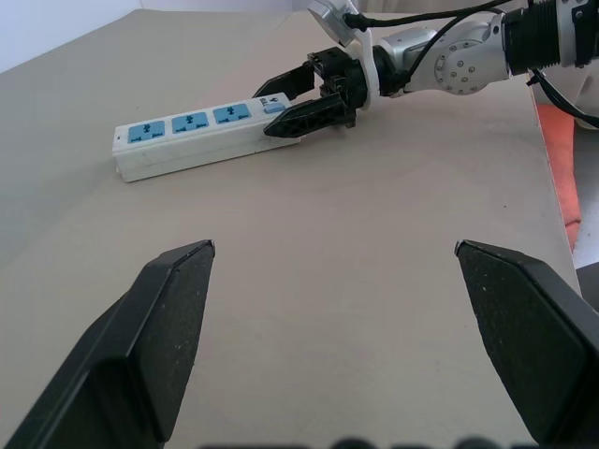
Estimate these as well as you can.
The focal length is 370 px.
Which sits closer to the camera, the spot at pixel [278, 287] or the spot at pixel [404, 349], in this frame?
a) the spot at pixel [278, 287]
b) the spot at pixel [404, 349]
b) the spot at pixel [404, 349]
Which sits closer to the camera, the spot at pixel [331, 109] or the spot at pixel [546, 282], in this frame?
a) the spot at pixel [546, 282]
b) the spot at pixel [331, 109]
a) the spot at pixel [546, 282]
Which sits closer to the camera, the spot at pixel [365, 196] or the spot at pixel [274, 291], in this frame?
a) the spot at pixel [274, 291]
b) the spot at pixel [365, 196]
a) the spot at pixel [274, 291]
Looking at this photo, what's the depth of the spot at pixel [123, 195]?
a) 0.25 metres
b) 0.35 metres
b) 0.35 metres
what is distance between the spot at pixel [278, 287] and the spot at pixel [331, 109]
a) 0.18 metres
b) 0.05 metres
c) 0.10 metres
a) 0.18 metres
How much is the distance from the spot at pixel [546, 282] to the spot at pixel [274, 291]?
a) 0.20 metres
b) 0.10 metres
a) 0.20 metres
